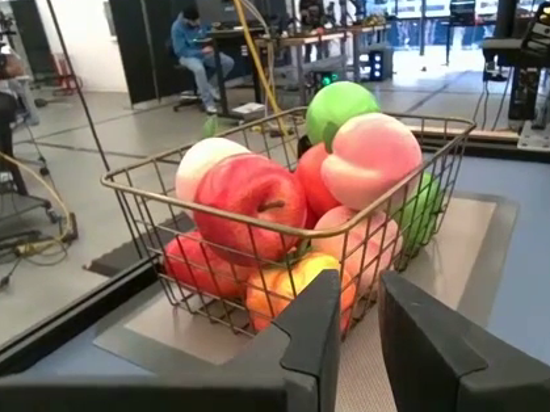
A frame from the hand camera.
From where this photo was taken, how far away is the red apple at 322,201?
Approximately 14.4 in.

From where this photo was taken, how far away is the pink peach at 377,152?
Approximately 12.2 in.

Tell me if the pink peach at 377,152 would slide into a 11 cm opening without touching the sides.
Yes.

